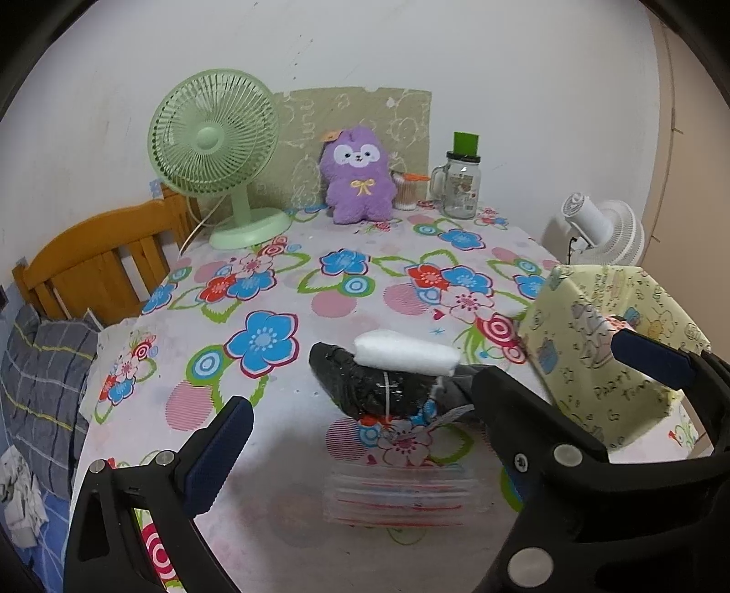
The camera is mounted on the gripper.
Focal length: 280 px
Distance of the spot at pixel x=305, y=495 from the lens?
16.6 cm
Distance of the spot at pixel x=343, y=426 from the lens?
21.1 cm
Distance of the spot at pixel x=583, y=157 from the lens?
58.4 cm
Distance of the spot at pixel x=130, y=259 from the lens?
55.6 cm
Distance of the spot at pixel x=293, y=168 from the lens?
55.2 cm
